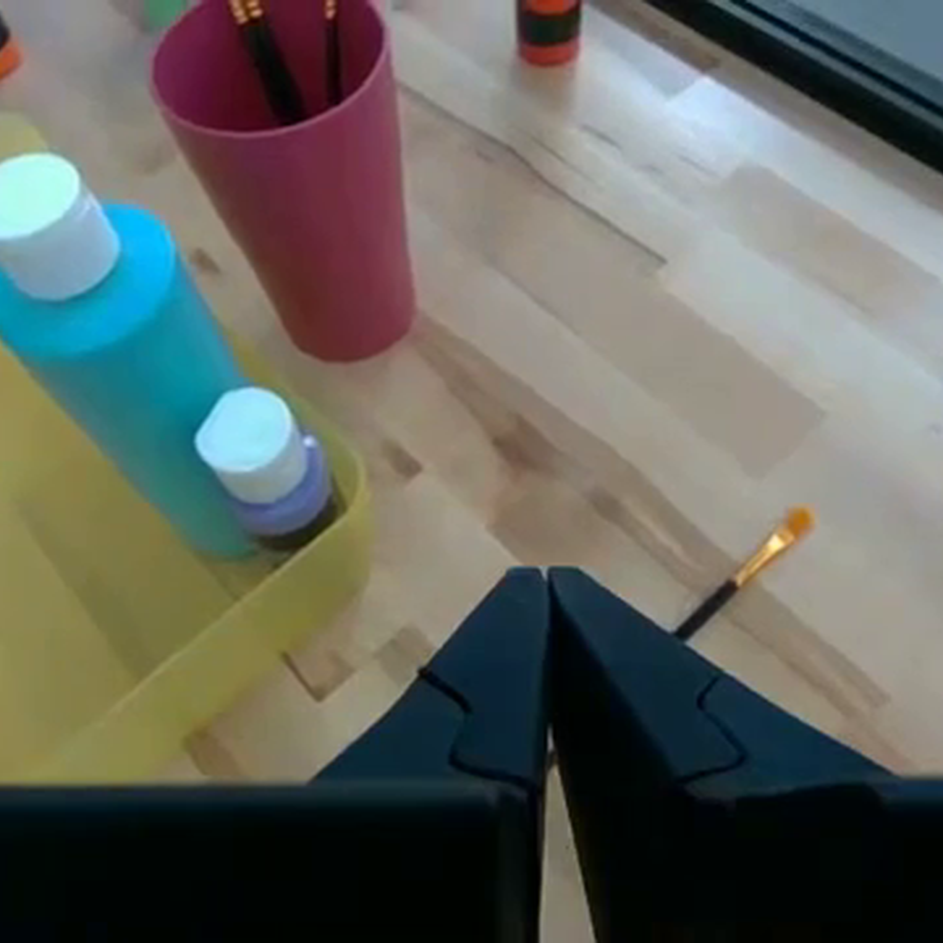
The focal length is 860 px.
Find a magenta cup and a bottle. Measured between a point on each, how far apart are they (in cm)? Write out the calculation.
Magenta cup: pixel (302, 182), depth ≈ 26.4 cm
Bottle: pixel (98, 313), depth ≈ 20.3 cm
Gap in the image plane ≈ 6.3 cm
Depth gap = 26.4 - 20.3 = 6.1 cm
Straight-line distance = √(gap in the image plane² + depth gap²) = √(6.3² + 6.1²) = 8.8 cm
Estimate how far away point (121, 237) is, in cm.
21.1
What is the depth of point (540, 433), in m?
0.340
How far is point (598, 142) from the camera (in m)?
0.412
